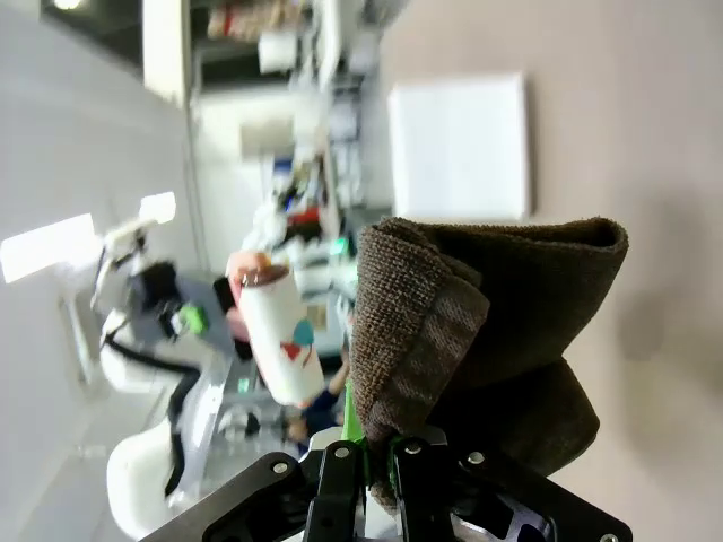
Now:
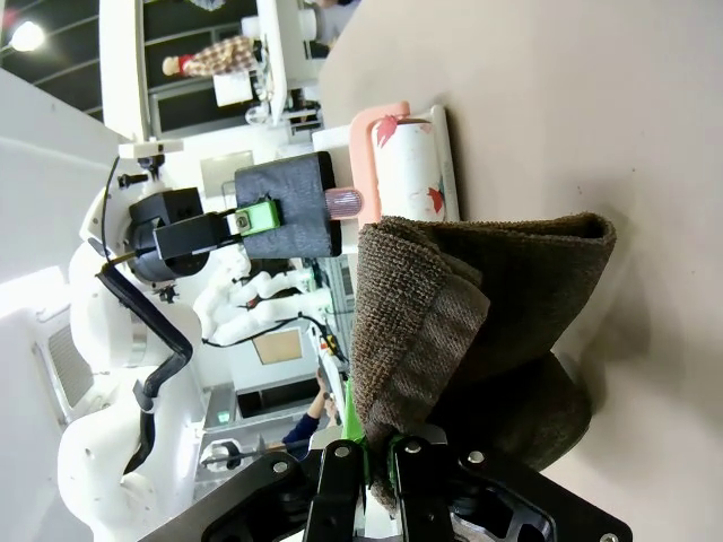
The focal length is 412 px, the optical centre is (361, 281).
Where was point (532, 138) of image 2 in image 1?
[616, 122]
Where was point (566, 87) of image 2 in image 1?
[655, 78]
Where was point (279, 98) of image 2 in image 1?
[327, 68]
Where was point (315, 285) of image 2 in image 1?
[349, 257]
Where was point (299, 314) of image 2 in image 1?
[331, 285]
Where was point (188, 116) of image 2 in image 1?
[229, 81]
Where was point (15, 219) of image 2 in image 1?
[50, 172]
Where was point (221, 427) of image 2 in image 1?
[241, 395]
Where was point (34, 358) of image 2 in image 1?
[60, 314]
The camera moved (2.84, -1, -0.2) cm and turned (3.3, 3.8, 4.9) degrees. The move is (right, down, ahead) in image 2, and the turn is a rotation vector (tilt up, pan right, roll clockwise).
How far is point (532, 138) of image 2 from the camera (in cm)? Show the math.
Same point in image 1: (616, 122)
Lens distortion: too large to triangulate
Depth by eye ≈ 20.3 cm
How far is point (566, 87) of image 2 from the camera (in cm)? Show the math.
Same point in image 1: (655, 78)
Lens distortion: too large to triangulate
Depth by eye ≈ 16.6 cm
